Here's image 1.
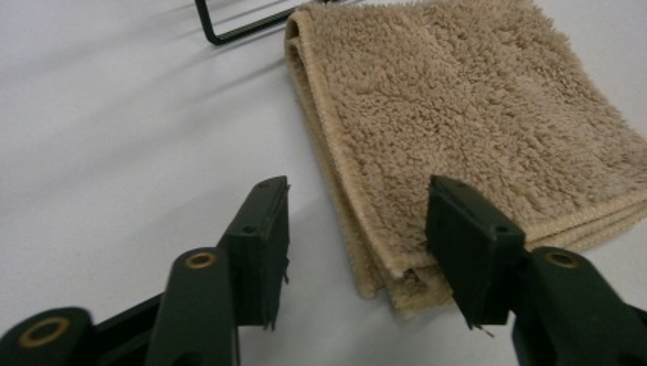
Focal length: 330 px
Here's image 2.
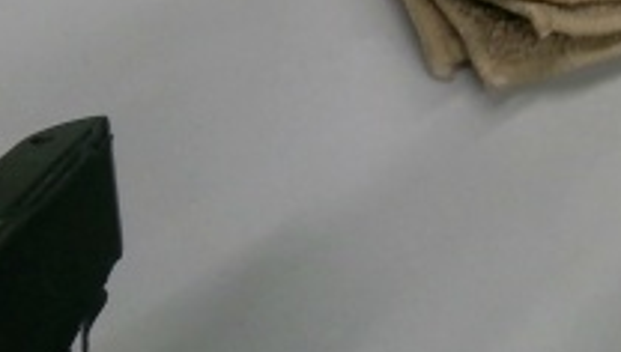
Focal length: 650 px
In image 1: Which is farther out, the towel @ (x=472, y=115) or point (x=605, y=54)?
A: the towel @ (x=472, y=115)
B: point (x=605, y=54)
B
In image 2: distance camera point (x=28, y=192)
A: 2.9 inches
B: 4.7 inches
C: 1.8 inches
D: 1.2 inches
A
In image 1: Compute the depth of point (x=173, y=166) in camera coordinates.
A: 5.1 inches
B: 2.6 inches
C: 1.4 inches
A
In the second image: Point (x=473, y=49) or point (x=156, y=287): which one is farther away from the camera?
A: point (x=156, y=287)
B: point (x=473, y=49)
B
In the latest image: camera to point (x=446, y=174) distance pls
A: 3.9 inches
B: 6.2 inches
B
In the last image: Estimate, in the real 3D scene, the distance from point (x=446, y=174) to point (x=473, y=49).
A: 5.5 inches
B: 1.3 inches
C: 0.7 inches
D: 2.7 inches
B
